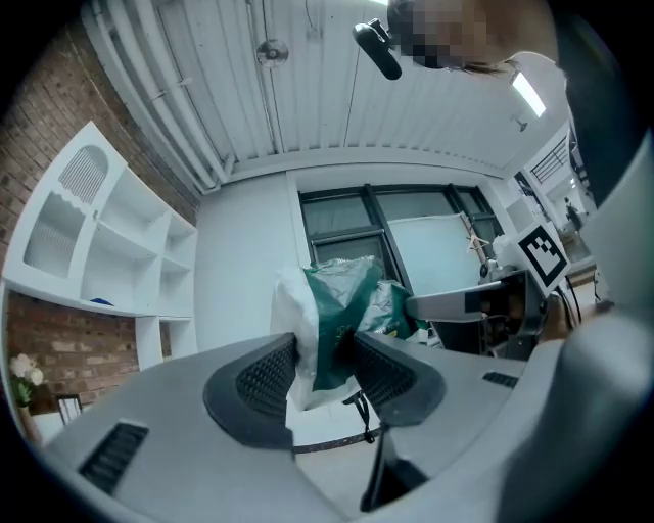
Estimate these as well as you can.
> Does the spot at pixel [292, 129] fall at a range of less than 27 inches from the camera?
no
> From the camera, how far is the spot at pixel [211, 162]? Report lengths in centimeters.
About 100.3 centimeters.
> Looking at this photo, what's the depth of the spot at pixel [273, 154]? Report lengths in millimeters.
About 1515 millimeters.
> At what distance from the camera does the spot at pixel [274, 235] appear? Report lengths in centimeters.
131.6 centimeters.
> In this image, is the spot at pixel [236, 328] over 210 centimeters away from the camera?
no
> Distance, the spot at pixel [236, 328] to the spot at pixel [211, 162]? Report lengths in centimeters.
Around 139.8 centimeters.
